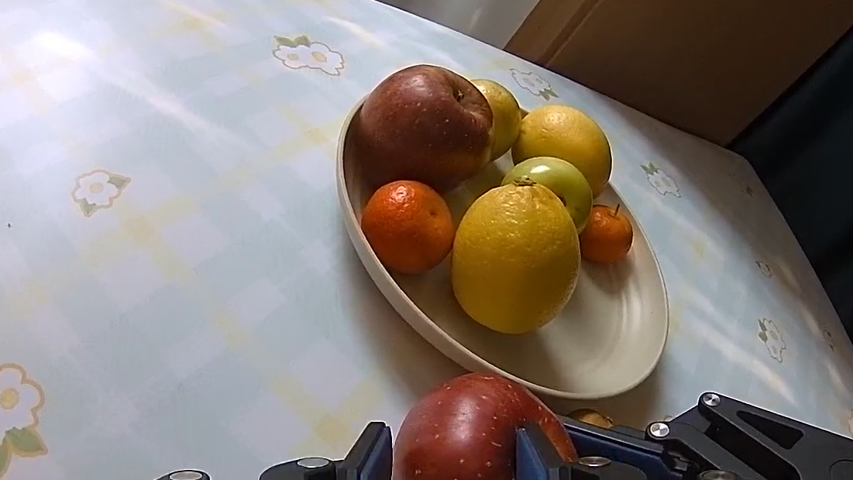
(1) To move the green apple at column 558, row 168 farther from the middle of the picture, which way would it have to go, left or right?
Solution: right
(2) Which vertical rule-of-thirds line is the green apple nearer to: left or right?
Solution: right
